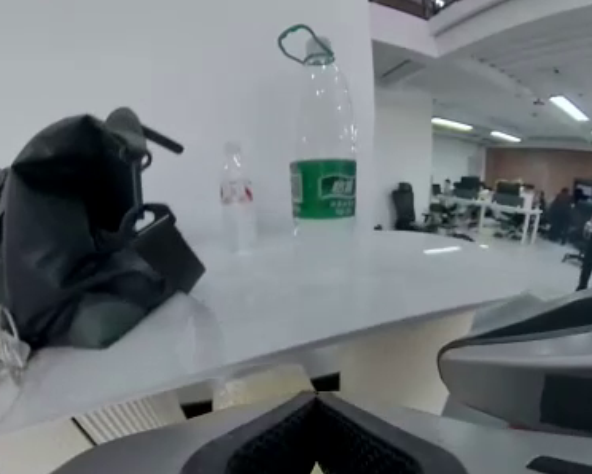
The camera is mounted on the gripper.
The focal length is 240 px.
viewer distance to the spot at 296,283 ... 345 millimeters.
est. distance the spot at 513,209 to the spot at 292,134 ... 5165 millimeters.
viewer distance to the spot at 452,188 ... 4587 millimeters.
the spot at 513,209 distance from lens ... 3696 millimeters.
